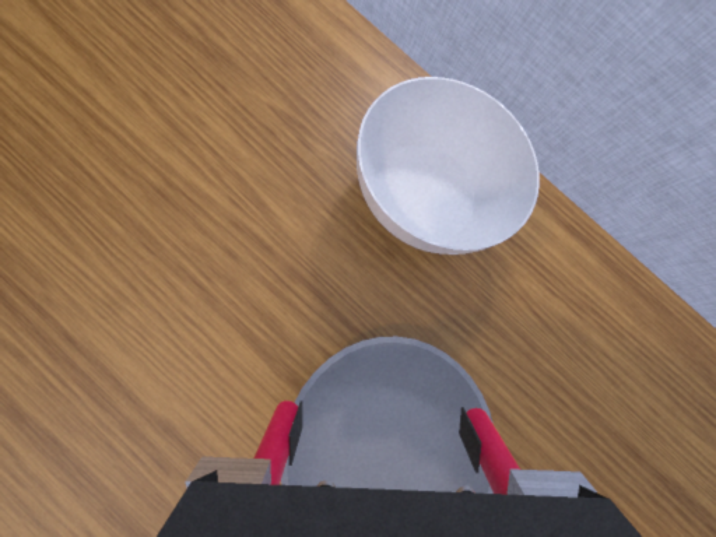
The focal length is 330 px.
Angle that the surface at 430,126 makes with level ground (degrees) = 57
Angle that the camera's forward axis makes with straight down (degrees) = 18
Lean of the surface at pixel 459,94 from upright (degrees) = 7
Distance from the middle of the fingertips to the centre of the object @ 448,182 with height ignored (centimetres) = 13.3
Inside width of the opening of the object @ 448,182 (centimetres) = 10.0
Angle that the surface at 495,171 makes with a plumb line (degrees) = 29
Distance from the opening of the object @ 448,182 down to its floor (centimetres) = 3.8
